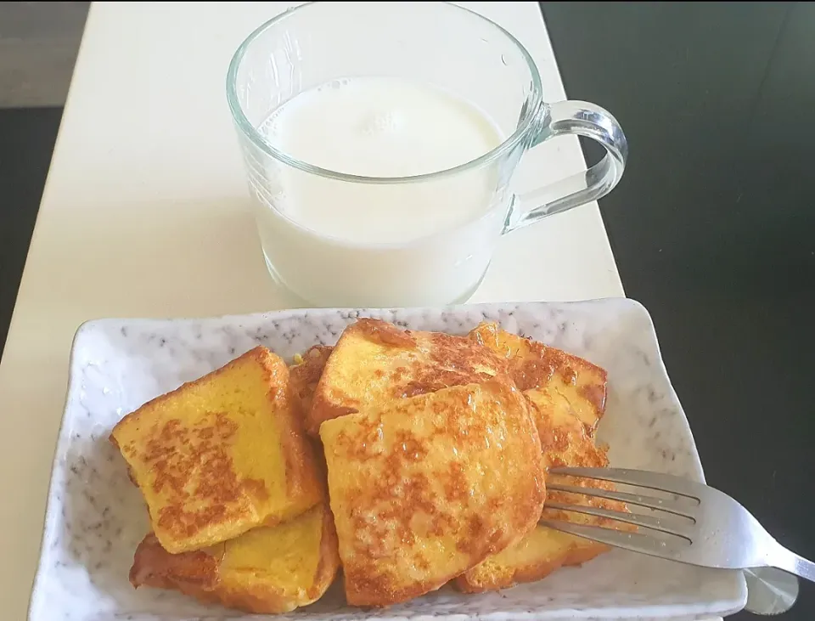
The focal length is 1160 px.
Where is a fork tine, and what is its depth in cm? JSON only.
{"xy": [636, 478], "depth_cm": 34.1}
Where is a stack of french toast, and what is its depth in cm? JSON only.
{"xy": [366, 467], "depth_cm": 32.2}
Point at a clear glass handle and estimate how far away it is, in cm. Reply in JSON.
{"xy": [580, 181], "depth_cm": 41.6}
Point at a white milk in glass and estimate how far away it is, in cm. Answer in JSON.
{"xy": [370, 211], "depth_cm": 37.4}
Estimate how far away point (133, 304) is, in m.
0.42
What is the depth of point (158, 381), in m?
0.37
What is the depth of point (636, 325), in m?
0.38
